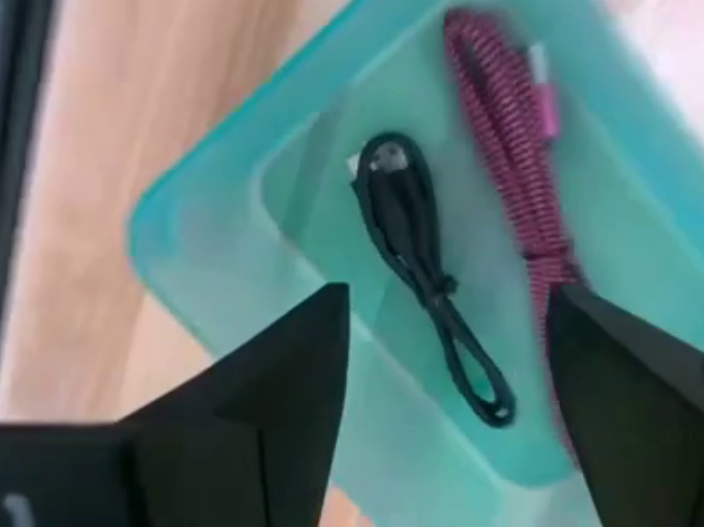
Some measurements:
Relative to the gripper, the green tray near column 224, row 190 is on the left.
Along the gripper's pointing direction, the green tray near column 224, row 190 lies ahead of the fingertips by 0.104 m.
